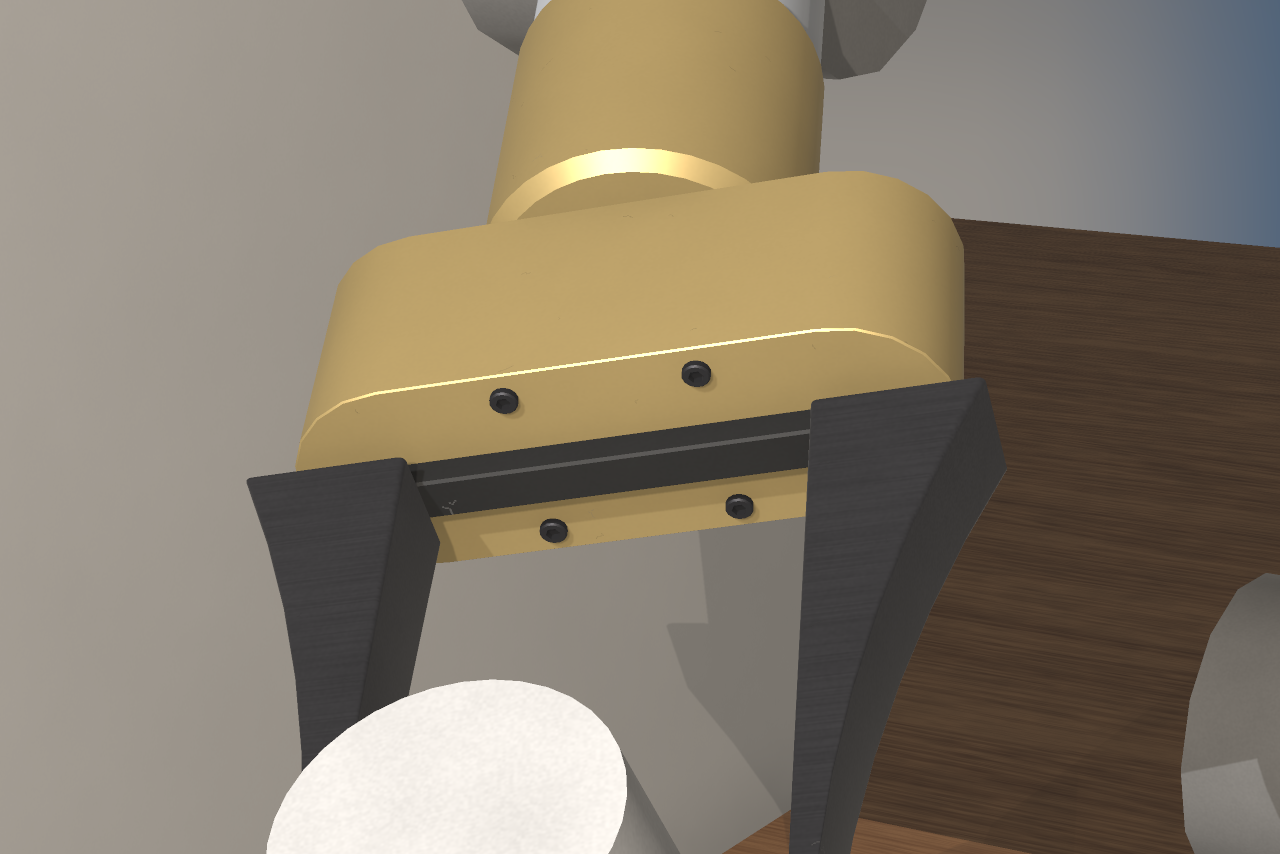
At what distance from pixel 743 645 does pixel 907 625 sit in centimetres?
60.1

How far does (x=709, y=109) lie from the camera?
0.551 meters

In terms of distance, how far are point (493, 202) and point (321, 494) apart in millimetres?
71

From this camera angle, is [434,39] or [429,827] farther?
[434,39]

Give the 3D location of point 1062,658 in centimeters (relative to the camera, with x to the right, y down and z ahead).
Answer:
(45.8, 25.1, 328.8)

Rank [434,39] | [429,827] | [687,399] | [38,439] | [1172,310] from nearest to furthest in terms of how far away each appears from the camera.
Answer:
[429,827], [687,399], [38,439], [434,39], [1172,310]

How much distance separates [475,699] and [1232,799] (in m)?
0.349

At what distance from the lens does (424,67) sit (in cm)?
87.8

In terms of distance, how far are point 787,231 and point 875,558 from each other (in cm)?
7.4

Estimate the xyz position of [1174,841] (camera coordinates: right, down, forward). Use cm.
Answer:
(48.8, 37.9, 277.2)

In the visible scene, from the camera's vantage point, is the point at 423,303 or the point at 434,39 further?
the point at 434,39

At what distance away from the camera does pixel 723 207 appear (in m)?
0.535

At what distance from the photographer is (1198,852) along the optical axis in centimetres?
73.8

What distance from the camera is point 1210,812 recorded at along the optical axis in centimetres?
72.6

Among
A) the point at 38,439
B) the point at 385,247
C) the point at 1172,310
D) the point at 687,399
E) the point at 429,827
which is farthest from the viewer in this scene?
the point at 1172,310

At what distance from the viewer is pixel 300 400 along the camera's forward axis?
2.778ft

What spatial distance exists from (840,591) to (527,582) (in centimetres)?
48.8

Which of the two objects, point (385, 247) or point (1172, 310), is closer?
point (385, 247)

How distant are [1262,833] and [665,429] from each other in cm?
26.4

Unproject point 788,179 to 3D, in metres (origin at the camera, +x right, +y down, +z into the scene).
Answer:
(0.026, -0.044, 0.536)

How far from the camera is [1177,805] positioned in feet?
9.380

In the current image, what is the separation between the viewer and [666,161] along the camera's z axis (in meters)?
0.539

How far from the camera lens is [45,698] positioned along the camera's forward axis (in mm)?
772
